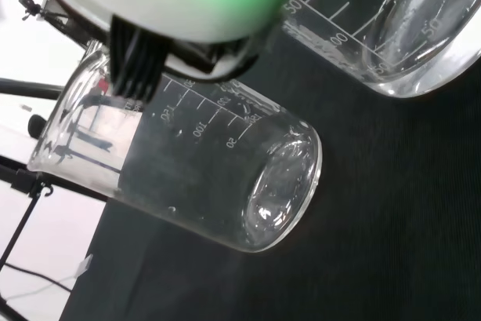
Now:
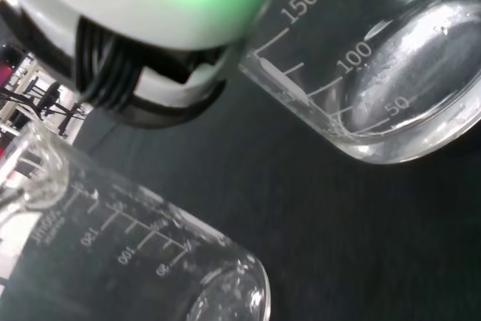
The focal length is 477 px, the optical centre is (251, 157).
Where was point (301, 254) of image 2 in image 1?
[348, 119]
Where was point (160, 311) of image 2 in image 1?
[231, 174]
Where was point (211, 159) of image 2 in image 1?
[278, 53]
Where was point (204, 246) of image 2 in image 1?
[265, 118]
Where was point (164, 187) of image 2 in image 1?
hidden
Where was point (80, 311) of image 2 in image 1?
[165, 164]
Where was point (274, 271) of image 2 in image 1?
[325, 136]
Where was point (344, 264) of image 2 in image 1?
[381, 120]
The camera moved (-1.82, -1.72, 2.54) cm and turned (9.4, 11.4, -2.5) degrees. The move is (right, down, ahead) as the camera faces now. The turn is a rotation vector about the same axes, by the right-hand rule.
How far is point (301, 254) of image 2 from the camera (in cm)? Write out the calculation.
Same point in image 1: (348, 119)
Lens distortion: small
With the camera's turn undone = (348, 119) rotated by (-9.4, -11.4, 2.5) degrees = (251, 200)
Disparity in y = 200 - 254 = -54 px
Pixels from centre = 200 - 157 = 43 px
Depth = (focal length · move down - pixels from centre · move ahead) / disparity = (477 · (-1.72) - 43 · 2.54) / (-54) = (-820.44 - 109.22) / (-54) = -929.66 / (-54) = 17.2 cm
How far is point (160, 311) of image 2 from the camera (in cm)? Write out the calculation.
Same point in image 1: (231, 174)
Lens distortion: small
With the camera's turn undone = (231, 174) rotated by (-9.4, -11.4, 2.5) degrees = (130, 252)
Disparity in y = 252 - 311 = -59 px
Pixels from centre = 252 - 157 = 95 px
Depth = (focal length · move down - pixels from centre · move ahead) / disparity = (477 · (-1.72) - 95 · 2.54) / (-59) = (-820.44 - 241.3) / (-59) = -1061.74 / (-59) = 18.0 cm
